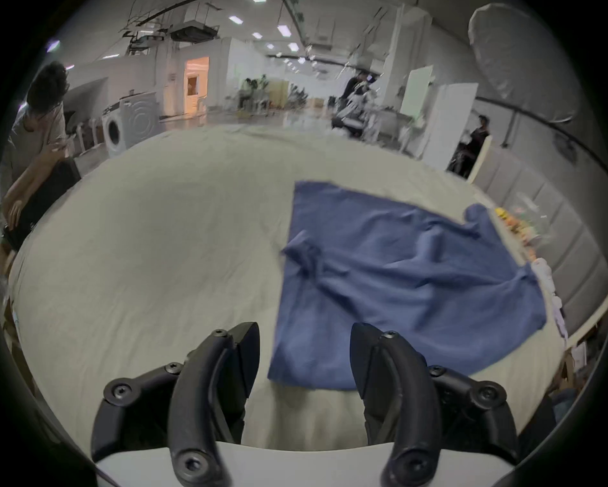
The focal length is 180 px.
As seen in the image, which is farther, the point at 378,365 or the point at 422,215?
the point at 422,215

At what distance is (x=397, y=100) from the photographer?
3.73 m

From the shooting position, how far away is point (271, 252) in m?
0.18

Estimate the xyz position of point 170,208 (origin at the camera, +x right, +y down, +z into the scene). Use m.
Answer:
(-0.191, -0.050, 0.214)

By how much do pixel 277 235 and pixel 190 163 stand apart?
307 mm

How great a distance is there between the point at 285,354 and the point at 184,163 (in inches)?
16.82

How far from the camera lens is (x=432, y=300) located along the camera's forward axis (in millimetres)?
148

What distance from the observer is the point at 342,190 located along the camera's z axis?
27.8cm

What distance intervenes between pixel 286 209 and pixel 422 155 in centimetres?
378.2

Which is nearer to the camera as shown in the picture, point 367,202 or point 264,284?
point 264,284

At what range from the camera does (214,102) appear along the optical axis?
181.23 inches

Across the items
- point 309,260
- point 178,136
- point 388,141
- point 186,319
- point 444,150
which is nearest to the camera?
point 186,319

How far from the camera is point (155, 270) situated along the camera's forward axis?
14.4cm

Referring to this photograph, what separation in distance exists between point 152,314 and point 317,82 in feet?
23.34

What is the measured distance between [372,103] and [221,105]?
16.089 feet

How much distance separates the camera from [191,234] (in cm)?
18.5

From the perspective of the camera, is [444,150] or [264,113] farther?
[264,113]

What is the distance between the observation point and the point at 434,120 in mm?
2262

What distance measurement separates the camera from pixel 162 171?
0.987 feet

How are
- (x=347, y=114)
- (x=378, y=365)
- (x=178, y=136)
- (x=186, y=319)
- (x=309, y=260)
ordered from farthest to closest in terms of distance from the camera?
(x=347, y=114)
(x=178, y=136)
(x=309, y=260)
(x=186, y=319)
(x=378, y=365)

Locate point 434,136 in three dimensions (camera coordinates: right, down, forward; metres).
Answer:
(2.291, -1.886, 2.310)

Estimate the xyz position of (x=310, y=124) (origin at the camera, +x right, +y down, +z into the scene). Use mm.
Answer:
(153, -2863, 3817)

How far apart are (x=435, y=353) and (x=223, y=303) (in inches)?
7.77
